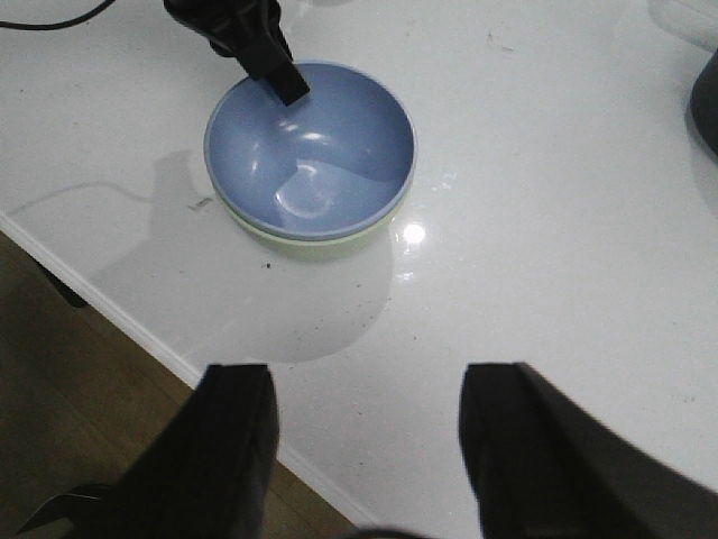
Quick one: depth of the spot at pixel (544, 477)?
approximately 81 millimeters
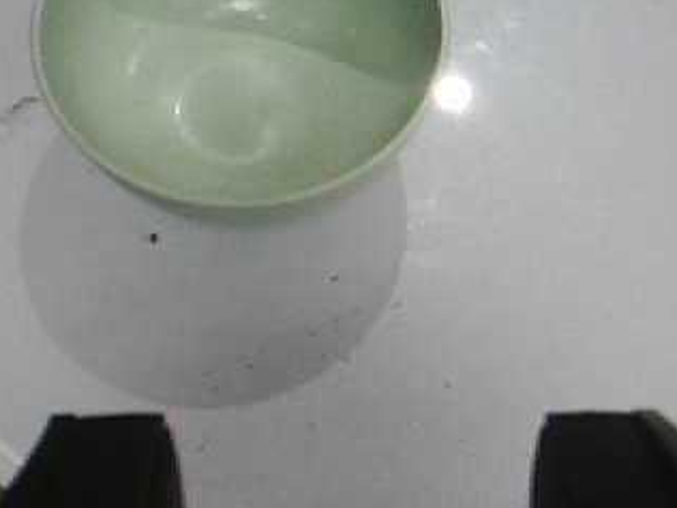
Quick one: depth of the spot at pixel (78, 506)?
approximately 96 millimeters
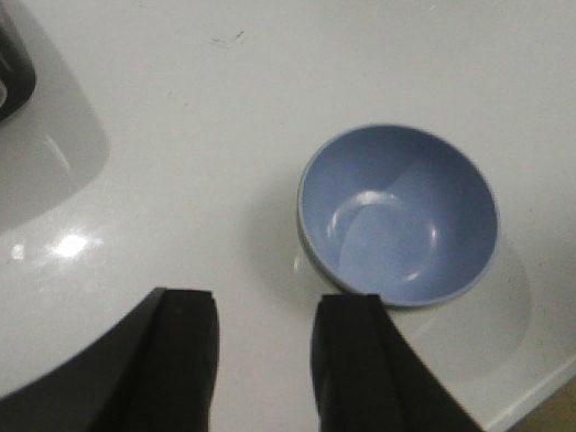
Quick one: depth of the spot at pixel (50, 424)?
approximately 69 millimeters
